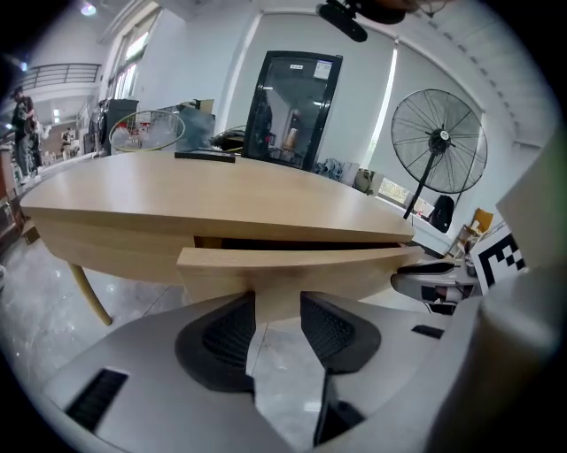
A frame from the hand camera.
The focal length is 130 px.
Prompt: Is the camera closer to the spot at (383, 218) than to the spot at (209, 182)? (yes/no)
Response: no

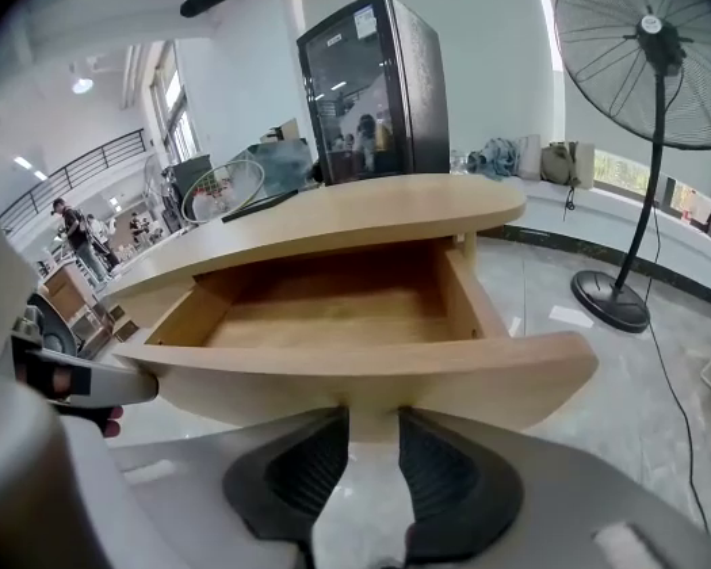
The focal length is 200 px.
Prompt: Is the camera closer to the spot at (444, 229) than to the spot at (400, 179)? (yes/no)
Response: yes

